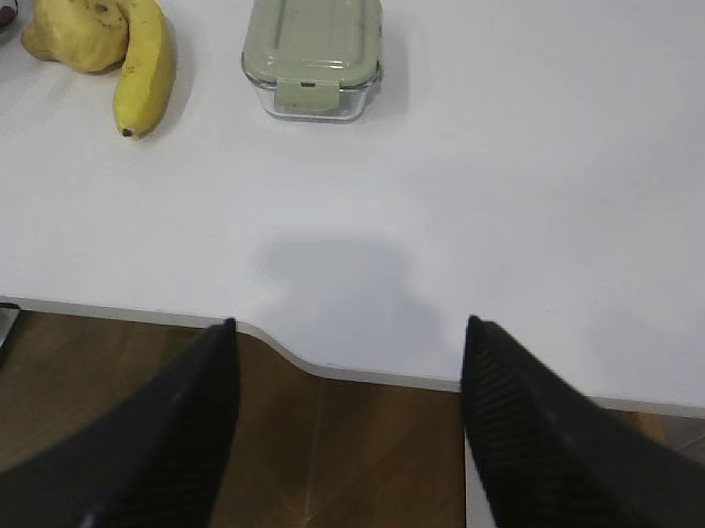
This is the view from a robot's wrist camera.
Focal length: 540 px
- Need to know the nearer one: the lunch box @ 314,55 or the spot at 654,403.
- The spot at 654,403.
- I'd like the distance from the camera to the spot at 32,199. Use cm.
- 37.3 centimetres.
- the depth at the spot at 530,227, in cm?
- 39.5 centimetres.
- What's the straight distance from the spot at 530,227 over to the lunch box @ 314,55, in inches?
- 7.8 inches.
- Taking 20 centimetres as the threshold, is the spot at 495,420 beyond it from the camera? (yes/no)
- No.
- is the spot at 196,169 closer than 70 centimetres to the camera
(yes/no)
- Yes.
